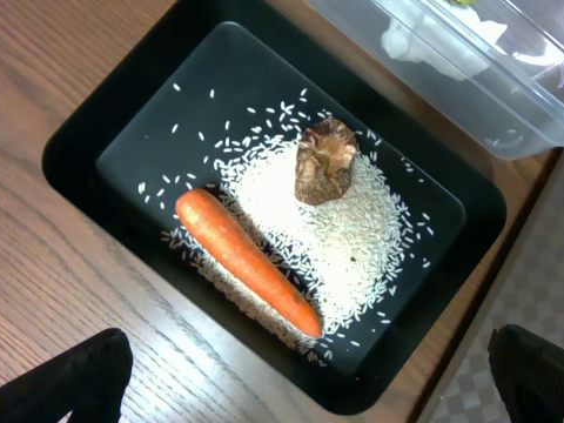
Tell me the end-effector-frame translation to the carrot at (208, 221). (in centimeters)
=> Go 6.8 centimeters left, 4.5 centimeters down and 15.3 centimeters forward.
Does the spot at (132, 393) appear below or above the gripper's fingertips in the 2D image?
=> In the 2D image, the spot at (132, 393) is below the gripper's fingertips.
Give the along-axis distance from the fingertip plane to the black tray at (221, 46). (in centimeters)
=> 25.1 centimeters from the fingertips.
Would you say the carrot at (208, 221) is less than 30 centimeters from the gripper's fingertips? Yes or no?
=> Yes
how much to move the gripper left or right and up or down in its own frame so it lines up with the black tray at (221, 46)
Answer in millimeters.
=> Move 70 millimeters left and 58 millimeters up.
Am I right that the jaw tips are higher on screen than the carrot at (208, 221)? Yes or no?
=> No.
